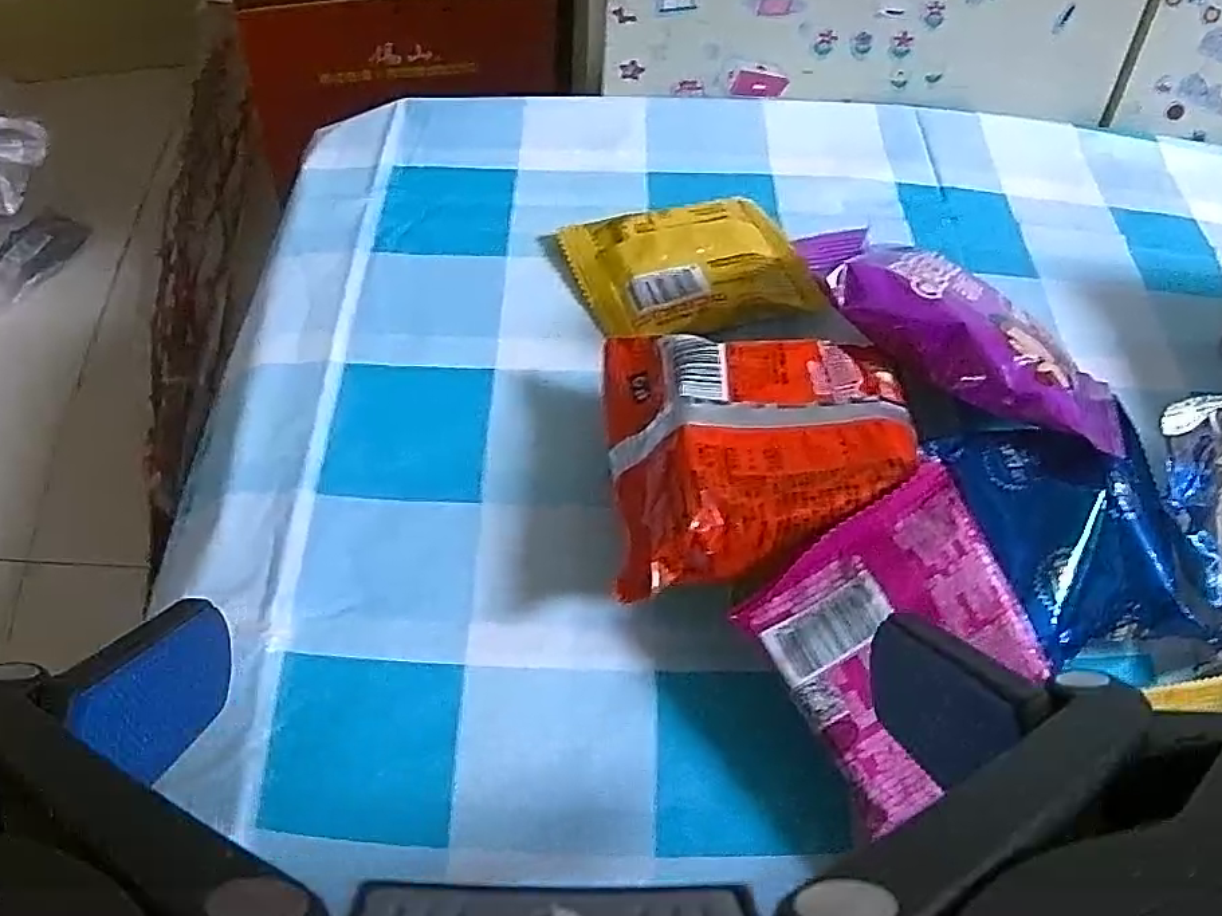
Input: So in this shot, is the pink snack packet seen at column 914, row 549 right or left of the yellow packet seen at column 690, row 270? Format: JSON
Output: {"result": "right"}
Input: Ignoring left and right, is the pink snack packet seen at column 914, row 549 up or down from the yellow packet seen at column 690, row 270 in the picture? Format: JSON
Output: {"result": "down"}
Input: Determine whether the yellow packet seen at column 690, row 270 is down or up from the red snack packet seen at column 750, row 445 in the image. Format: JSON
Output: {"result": "up"}
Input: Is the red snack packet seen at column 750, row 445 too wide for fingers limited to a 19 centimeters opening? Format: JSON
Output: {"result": false}
